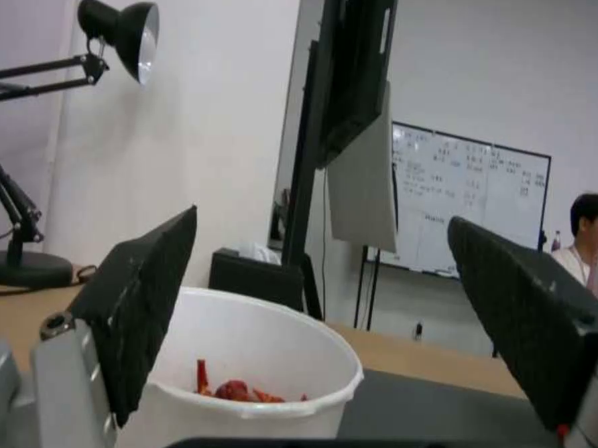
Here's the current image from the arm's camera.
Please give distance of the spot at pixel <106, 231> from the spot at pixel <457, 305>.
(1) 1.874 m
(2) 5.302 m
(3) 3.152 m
(3)
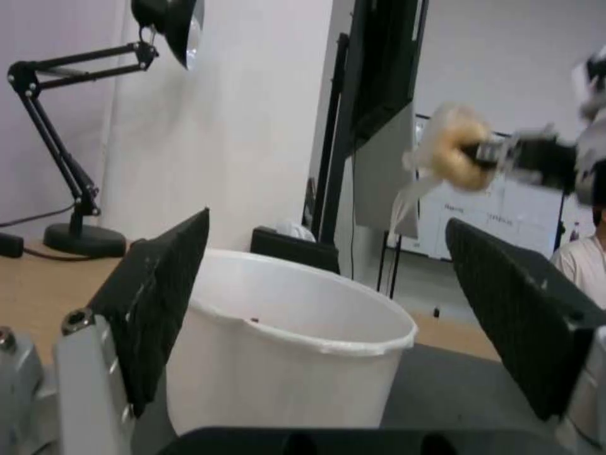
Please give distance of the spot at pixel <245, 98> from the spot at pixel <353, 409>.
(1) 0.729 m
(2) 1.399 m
(1)
